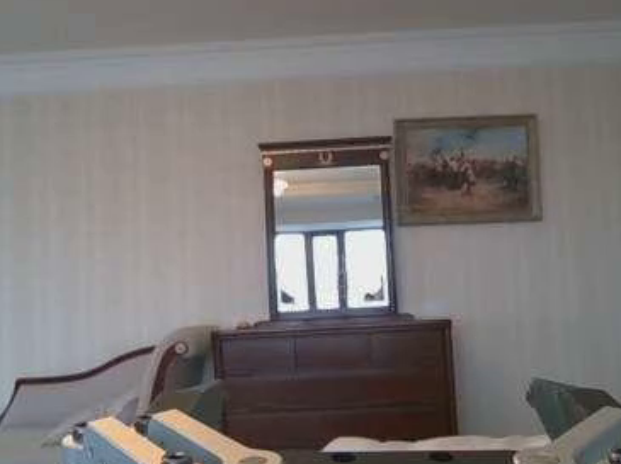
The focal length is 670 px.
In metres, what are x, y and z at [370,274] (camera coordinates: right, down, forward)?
(0.332, 0.238, 3.745)

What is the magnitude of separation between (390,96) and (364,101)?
15.0 centimetres

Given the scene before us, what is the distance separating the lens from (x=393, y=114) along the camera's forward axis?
3844mm

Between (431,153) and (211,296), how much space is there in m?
1.482

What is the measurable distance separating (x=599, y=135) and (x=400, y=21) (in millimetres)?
1314

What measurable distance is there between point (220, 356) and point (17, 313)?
1.341 m

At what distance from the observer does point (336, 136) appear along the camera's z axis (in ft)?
12.628

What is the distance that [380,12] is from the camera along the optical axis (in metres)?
3.562

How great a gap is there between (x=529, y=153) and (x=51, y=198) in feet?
9.003

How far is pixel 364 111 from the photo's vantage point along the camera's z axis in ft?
12.648

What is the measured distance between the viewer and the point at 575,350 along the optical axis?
3.674 m

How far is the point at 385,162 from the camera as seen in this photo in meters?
3.792

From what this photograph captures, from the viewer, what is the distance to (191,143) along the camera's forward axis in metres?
3.892

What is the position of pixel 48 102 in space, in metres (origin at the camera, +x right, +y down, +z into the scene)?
(-1.517, -0.750, 3.958)

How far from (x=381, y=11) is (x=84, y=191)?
6.391ft

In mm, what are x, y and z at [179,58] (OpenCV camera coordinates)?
(-759, -1007, 3937)

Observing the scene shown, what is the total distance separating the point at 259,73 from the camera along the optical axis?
390.6cm

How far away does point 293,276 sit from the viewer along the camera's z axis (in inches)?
148.30
